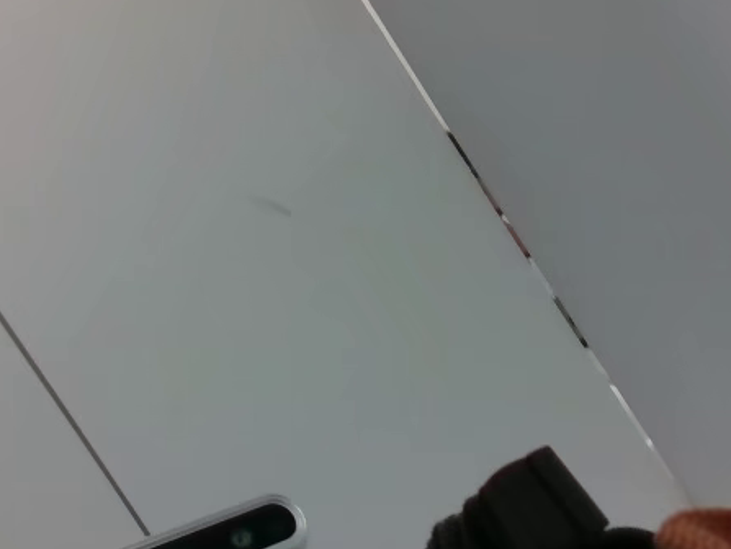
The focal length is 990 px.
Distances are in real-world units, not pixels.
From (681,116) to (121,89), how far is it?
442 mm

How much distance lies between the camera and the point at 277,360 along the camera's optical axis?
0.81m

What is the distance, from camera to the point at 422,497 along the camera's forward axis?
82.7cm

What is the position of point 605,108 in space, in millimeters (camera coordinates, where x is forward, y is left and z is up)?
(684, -163, 112)

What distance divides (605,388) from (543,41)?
12.81 inches

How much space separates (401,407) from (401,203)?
17.6cm

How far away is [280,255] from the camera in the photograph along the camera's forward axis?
2.714 feet

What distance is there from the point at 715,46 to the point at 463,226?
1.055 feet

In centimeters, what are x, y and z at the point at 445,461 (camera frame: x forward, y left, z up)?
(83.5, -6.8, -15.9)

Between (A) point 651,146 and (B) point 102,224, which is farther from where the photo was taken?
(B) point 102,224

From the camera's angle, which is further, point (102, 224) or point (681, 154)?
point (102, 224)

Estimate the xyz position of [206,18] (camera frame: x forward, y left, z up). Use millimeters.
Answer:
(843, 133, 214)

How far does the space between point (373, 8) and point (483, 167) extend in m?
0.17

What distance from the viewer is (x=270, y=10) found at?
2.808 ft

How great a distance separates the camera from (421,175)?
0.86m

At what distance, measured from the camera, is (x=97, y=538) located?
76.5 cm

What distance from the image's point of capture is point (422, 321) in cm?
84.6

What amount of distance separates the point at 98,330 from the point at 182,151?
163 millimetres

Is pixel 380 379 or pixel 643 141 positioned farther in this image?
pixel 380 379

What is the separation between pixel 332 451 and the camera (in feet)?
2.67

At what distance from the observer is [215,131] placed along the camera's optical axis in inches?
32.70
